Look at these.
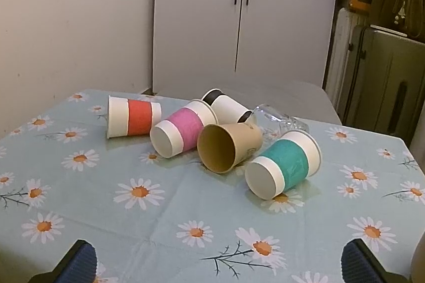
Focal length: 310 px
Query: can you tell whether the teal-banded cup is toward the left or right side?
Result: right
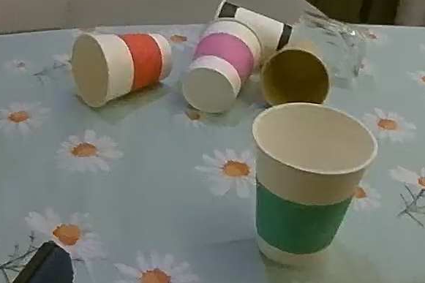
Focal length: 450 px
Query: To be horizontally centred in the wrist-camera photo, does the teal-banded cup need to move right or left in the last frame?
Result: left
